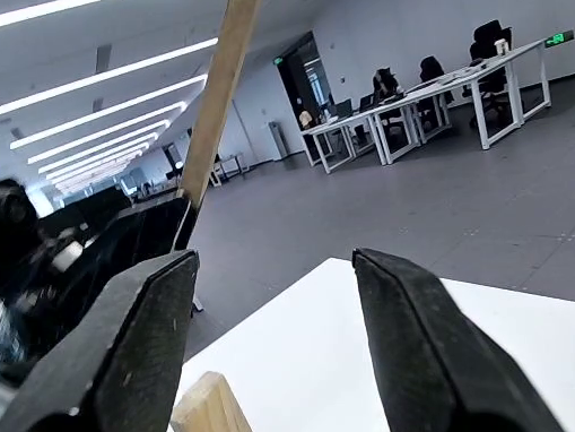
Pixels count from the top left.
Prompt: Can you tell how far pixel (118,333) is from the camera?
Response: Approximately 57 millimetres

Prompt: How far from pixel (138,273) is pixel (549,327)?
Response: Approximately 525 millimetres

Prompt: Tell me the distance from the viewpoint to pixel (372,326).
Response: Approximately 83 millimetres

